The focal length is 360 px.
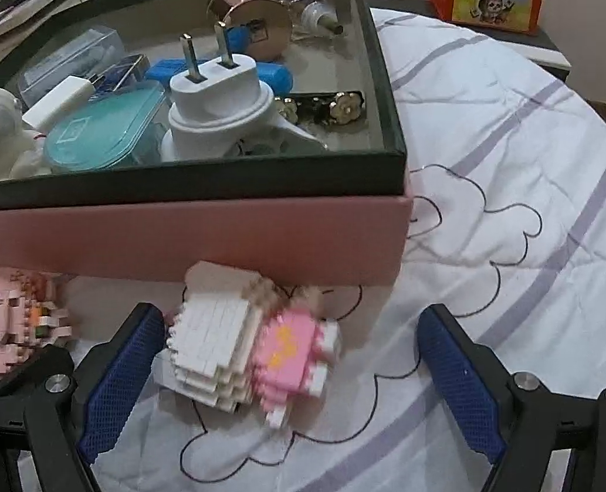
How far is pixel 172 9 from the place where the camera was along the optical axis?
0.245 m

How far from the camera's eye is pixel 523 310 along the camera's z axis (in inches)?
4.33

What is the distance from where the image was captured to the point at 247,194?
0.091m

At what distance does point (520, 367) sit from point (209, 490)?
106mm

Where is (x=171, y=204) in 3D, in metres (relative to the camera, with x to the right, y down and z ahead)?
(-0.036, -0.011, 0.095)

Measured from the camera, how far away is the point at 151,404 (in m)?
0.109

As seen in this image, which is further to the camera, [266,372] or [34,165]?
[34,165]

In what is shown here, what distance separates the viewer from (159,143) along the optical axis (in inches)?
5.27

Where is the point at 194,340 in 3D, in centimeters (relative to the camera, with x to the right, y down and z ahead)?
(-3.0, 2.7, 9.7)

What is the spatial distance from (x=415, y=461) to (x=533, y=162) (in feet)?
0.452

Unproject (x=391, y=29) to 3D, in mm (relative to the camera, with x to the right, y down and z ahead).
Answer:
(66, -155, 223)

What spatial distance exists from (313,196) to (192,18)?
0.859 feet

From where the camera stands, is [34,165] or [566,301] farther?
[34,165]

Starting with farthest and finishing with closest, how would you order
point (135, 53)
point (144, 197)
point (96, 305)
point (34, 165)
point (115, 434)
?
point (135, 53)
point (34, 165)
point (96, 305)
point (144, 197)
point (115, 434)

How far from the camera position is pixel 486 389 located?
72 millimetres

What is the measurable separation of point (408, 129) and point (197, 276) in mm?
119

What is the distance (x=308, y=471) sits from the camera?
93mm

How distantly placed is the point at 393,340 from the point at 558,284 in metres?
0.069

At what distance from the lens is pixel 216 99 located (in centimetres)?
10.3

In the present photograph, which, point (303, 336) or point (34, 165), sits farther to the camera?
point (34, 165)

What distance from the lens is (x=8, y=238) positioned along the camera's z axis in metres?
0.118

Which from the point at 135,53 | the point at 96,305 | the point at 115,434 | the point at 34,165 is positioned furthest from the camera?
the point at 135,53

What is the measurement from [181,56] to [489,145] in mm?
218
